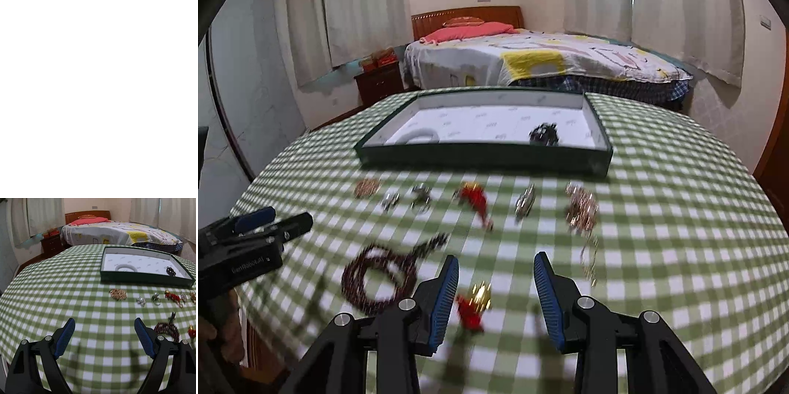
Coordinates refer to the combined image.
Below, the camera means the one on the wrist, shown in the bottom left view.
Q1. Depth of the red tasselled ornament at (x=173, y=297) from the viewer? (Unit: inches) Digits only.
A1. 6.9

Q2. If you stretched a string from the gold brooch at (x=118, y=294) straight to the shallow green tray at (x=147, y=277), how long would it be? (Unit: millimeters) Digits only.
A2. 93

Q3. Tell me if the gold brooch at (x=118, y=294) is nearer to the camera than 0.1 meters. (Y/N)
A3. N

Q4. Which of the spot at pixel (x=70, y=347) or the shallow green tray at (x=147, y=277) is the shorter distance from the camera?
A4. spot at pixel (x=70, y=347)

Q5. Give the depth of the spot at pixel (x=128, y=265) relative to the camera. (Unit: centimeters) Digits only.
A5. 28.3

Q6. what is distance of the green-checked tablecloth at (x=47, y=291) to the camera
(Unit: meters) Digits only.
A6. 0.242

